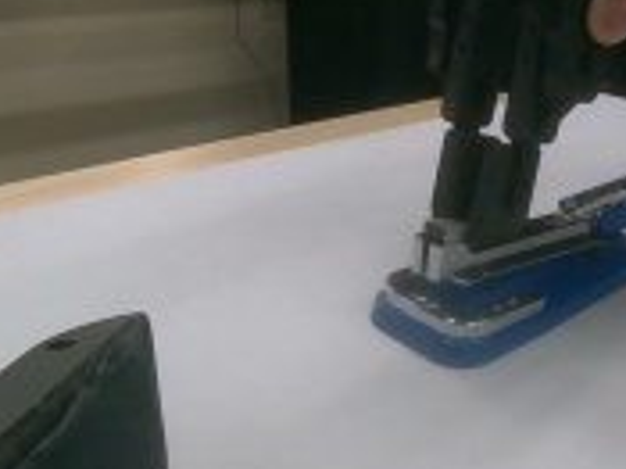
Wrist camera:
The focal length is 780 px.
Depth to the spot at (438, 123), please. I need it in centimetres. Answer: Approx. 55.9 cm.
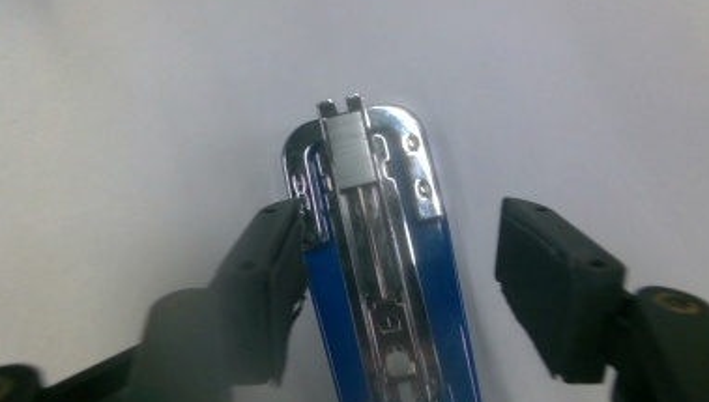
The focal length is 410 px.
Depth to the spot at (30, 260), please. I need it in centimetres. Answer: Approx. 17.3 cm.
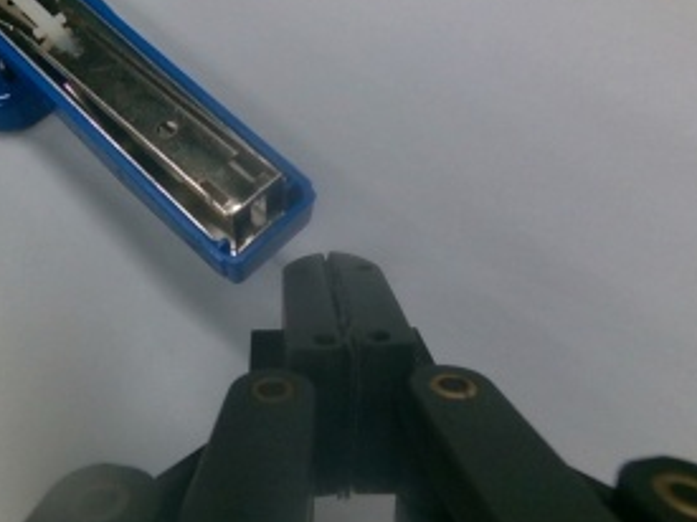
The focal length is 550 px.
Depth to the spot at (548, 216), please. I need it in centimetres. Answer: Approx. 15.2 cm.
